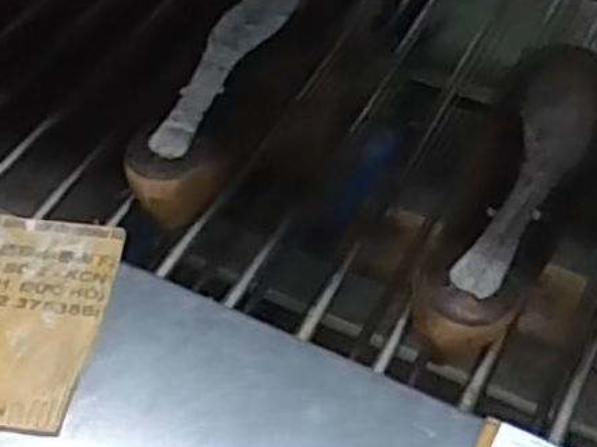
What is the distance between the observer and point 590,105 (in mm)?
774

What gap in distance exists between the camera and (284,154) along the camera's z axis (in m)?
1.354

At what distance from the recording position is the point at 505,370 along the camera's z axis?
1.387 m

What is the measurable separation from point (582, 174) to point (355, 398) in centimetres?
26.9

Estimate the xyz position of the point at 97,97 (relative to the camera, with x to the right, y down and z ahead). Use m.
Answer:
(-0.211, -0.133, 0.959)

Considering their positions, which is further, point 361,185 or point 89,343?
point 361,185

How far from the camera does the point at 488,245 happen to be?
69.0 cm

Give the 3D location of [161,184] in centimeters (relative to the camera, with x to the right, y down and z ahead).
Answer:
(-11.3, -3.2, 75.4)

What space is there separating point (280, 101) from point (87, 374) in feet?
1.143

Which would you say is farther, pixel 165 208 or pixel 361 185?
pixel 361 185

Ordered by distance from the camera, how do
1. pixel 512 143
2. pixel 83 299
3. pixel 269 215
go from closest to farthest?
1. pixel 83 299
2. pixel 512 143
3. pixel 269 215

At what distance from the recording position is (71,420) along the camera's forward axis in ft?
2.015

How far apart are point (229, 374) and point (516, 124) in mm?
316

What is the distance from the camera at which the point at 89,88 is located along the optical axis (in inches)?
38.36

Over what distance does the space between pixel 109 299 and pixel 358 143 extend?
0.798 m

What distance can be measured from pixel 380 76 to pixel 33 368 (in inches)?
35.99

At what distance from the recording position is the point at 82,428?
61.2 centimetres

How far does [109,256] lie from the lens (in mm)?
702

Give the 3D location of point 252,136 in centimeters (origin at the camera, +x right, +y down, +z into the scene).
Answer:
(-4.2, -7.9, 83.4)

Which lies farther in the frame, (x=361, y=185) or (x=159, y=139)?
(x=361, y=185)

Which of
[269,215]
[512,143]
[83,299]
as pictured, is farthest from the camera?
[269,215]

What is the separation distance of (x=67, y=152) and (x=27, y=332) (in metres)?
0.341

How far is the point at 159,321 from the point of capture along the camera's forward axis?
0.655 metres
